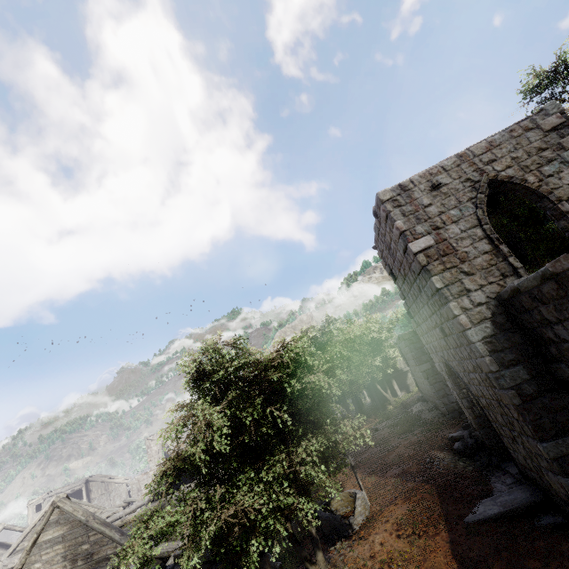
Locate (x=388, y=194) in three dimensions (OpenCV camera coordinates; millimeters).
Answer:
(3465, -2993, 9438)

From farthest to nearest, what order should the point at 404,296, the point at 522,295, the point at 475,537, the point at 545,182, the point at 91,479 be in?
the point at 91,479, the point at 404,296, the point at 545,182, the point at 475,537, the point at 522,295

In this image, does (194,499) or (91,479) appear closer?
(194,499)

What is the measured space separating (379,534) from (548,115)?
14047 mm

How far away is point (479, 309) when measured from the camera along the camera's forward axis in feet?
25.6

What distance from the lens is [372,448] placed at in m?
16.7

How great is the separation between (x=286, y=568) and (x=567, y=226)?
48.1 feet

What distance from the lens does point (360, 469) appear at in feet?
48.6

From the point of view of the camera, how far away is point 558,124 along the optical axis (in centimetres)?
859

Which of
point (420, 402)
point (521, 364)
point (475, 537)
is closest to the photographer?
point (521, 364)

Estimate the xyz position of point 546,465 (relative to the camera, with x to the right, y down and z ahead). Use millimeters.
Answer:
(6457, 4461, 7016)

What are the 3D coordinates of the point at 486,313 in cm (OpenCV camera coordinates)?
(550, 79, 773)

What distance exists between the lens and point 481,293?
311 inches

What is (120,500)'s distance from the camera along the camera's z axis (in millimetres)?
46156

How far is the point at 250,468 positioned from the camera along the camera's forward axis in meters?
7.36

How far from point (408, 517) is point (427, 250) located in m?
8.45

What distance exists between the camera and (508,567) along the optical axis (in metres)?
6.59

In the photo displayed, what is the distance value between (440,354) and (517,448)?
12.2ft

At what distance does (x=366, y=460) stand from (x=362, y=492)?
451 centimetres

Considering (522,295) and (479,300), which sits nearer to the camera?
(522,295)

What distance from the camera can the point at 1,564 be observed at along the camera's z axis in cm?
2275

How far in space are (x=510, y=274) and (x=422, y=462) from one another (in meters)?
9.36

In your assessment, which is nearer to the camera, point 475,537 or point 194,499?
point 194,499
